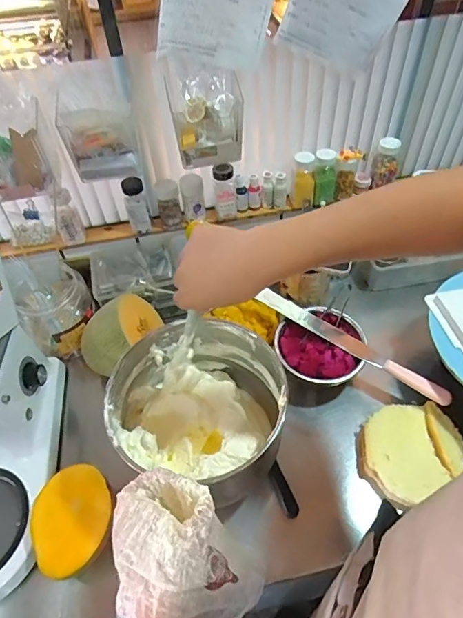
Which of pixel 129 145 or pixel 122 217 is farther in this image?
pixel 122 217

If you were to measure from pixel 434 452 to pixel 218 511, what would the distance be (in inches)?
13.48

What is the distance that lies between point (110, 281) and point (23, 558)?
478 millimetres

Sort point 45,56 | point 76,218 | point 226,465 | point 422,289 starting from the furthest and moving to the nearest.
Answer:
point 45,56 → point 422,289 → point 76,218 → point 226,465

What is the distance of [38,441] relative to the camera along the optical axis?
0.692 meters

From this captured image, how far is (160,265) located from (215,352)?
0.259 m

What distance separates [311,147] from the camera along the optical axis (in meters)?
0.810

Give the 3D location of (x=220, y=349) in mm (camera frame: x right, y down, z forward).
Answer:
(-16, 62, 657)

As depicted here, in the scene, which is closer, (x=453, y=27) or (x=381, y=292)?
(x=453, y=27)

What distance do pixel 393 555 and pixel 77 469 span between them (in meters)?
0.474

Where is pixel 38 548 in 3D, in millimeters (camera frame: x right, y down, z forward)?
(-255, 317, 568)

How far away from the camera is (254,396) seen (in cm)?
69.2

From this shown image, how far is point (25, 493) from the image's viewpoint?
0.658m

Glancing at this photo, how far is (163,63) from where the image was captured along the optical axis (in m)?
0.657

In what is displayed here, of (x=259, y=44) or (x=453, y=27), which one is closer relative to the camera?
(x=259, y=44)

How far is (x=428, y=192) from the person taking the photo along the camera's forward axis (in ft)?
1.149

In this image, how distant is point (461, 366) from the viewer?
2.086 feet

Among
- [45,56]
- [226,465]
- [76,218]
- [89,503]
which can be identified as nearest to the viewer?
[226,465]

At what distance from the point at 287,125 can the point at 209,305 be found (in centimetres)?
47.9

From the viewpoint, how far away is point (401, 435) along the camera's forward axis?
2.203ft

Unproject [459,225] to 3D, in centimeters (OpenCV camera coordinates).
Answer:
(18.8, -6.9, 35.4)

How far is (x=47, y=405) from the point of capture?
0.722 m

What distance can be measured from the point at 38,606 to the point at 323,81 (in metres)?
1.056
